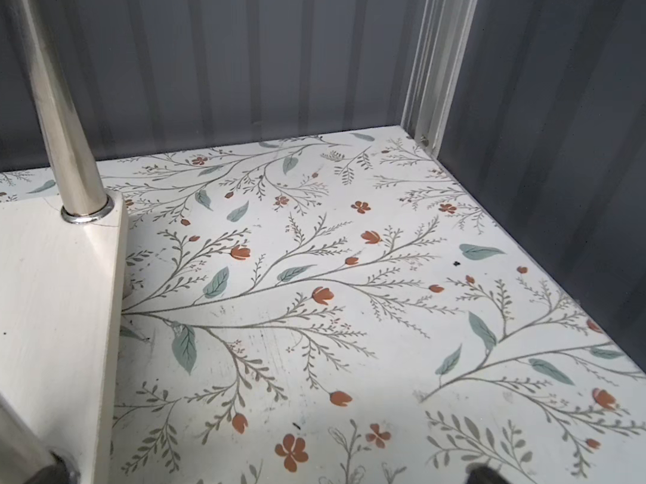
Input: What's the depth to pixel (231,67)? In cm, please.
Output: 42.1 centimeters
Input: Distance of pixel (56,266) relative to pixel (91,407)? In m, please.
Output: 0.087 meters
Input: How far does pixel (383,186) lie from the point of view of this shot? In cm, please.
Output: 38.9 centimeters
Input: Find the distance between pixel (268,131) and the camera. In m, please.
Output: 0.475 meters
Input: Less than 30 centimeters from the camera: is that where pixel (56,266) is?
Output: yes
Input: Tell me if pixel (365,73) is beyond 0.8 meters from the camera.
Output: no
